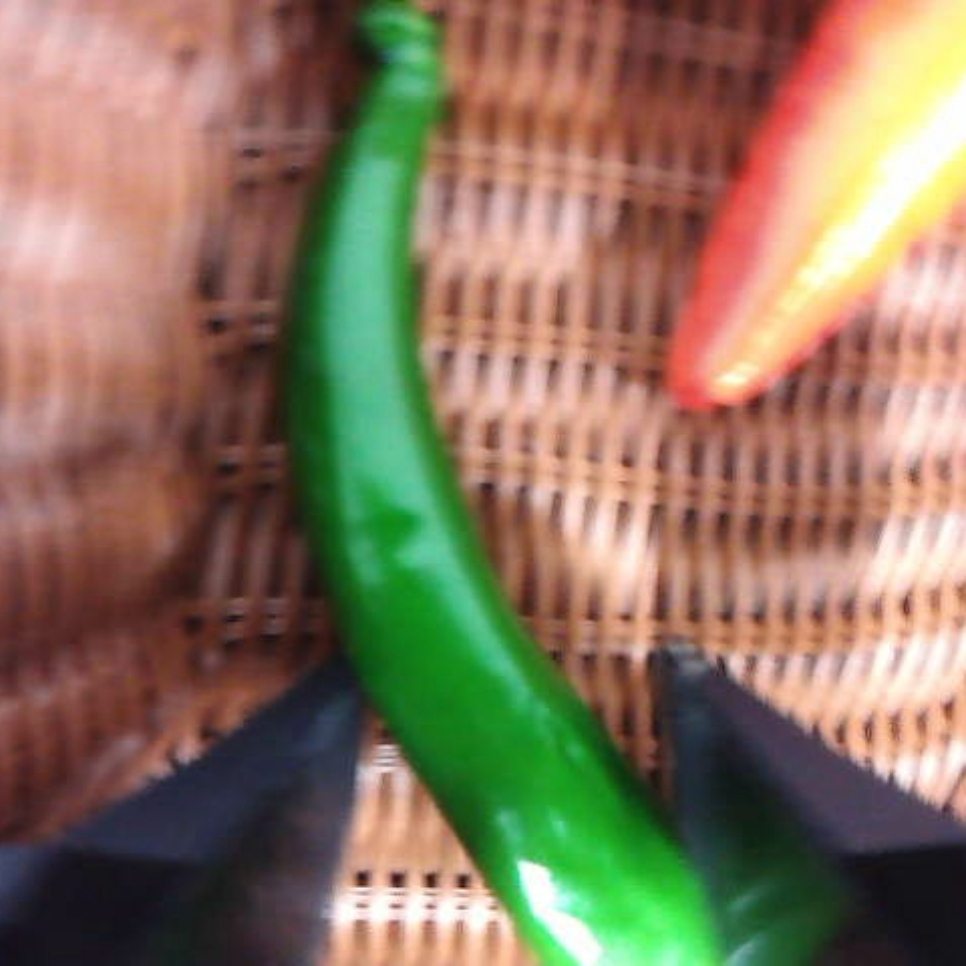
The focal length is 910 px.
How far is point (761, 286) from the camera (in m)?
0.118
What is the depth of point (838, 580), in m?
0.143
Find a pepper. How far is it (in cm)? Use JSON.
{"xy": [910, 95], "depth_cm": 10.9}
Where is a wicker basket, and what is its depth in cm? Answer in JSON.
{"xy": [900, 542], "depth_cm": 14.4}
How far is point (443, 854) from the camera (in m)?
0.138
